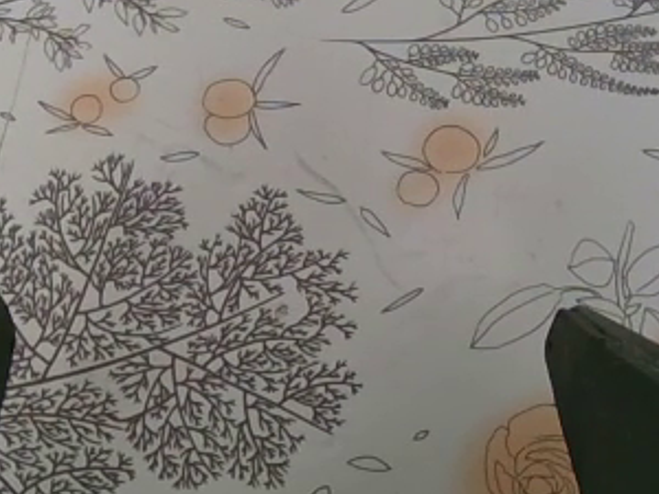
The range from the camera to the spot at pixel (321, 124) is 18.0 cm.
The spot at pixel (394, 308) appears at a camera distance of 17.2 cm.
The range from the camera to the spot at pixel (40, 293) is 17.1 cm.
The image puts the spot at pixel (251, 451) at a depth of 16.5 cm.
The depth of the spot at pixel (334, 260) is 17.4 cm.
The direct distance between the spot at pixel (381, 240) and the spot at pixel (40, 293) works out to 6.9 cm.
